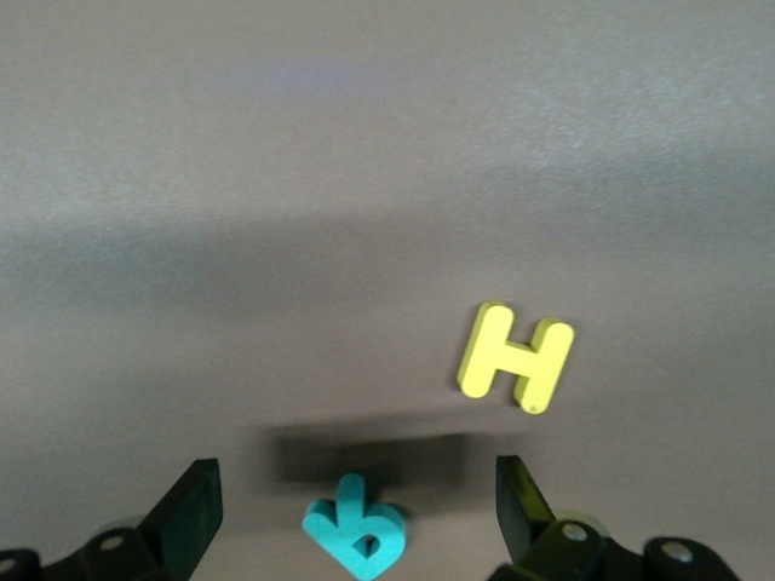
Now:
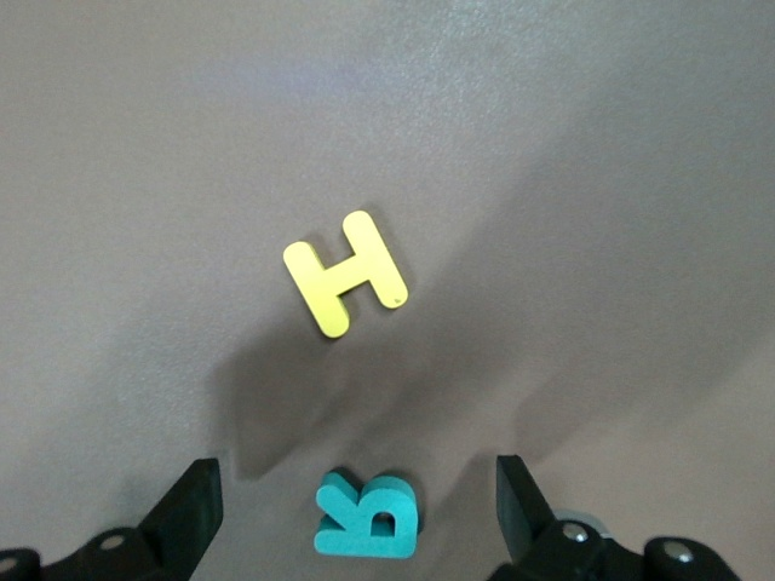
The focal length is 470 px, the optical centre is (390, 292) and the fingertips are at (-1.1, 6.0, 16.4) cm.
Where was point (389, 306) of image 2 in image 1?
[523, 407]
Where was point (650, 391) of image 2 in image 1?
out of view
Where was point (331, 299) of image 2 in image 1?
[488, 368]
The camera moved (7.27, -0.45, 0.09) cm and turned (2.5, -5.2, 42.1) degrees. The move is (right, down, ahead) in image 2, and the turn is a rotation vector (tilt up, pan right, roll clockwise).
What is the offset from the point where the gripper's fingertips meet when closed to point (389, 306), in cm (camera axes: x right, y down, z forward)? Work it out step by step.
Same point in image 1: (523, 407)
Lens distortion: small
With the camera's turn undone = (523, 407) rotated by (-2.5, 5.2, -42.1) degrees = (621, 292)
Shift in x = 621 - 389 = 232 px
Pixels from centre = 621 - 390 = 231 px
Depth = (focal length · move right - pixels from centre · move ahead) / shift = (470 · 7.27 - 231 · 0.09) / 232 = (3416.9 - 20.79) / 232 = 3396.11 / 232 = 14.6 cm
Right of the camera = (x - centre x) · depth / focal length = (389 - 390) · 14.6 / 470 = 0.0 cm
Down from the camera = (y - centre y) · depth / focal length = (306 - 292) · 14.6 / 470 = 0.4 cm
From the fingertips = (right, down, depth) - fingertips = (0.0, 0.4, 14.6) - (-1.1, 6.0, 16.4) = (1.1, -5.6, -1.8) cm
Would closing now pinch that exact spot? no
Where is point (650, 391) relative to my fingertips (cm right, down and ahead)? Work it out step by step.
Same point in image 1: out of view, so can't triangulate
Depth by eye ≈ 15.8 cm
Right of the camera ≈ 8.9 cm
Down from the camera ≈ 3.4 cm
From the fingertips = (right, down, depth) - fingertips = (8.9, 3.4, 15.8) - (-1.1, 6.0, 16.4) = (10.0, -2.6, -0.6) cm
Would closing now pinch that exact spot? no
